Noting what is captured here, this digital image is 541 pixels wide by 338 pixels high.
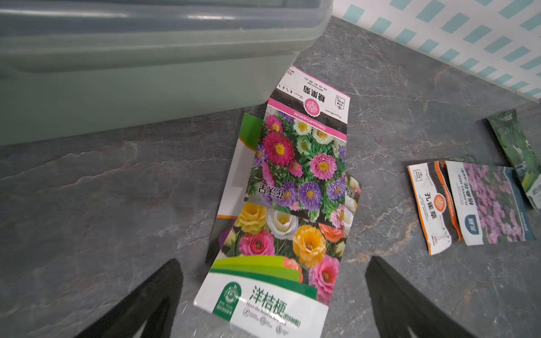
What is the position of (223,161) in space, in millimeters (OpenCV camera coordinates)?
(-51, -2, 197)

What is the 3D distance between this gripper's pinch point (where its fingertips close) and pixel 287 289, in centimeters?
10.4

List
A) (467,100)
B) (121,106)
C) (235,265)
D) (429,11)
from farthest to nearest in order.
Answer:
(467,100), (429,11), (235,265), (121,106)

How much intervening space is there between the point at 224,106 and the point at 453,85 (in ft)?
1.410

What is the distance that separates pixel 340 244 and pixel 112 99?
0.778 ft

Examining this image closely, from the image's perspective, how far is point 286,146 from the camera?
0.210 metres

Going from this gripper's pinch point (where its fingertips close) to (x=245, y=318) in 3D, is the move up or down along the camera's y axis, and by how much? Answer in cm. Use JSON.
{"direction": "down", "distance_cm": 7.3}

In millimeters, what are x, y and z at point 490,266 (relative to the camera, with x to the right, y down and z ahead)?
(316, 140, 273)

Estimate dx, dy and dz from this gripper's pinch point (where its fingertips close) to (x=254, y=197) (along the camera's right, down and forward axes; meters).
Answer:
(-0.018, -0.021, 0.083)

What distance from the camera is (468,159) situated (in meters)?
0.315

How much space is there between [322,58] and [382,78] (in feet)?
0.352

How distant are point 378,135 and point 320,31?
7.49 inches

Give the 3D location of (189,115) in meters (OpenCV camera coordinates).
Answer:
(-0.084, -0.046, 0.191)

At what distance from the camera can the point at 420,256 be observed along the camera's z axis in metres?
0.241

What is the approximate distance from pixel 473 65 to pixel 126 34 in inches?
24.61

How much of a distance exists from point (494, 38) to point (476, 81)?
0.238 feet

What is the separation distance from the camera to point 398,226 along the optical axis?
0.242 m

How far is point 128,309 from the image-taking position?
6.4cm

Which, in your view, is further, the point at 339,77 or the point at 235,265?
the point at 339,77

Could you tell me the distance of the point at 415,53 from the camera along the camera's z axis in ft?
1.127

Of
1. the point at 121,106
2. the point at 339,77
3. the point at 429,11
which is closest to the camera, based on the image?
the point at 121,106

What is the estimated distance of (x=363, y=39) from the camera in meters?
0.308

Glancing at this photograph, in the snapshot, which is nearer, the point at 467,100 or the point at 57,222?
the point at 57,222

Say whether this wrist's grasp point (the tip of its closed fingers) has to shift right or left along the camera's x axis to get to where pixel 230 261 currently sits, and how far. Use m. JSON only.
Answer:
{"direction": "left", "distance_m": 0.038}

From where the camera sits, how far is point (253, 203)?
188mm

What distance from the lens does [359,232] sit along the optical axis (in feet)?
0.737

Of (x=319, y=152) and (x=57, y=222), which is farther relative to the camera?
(x=319, y=152)
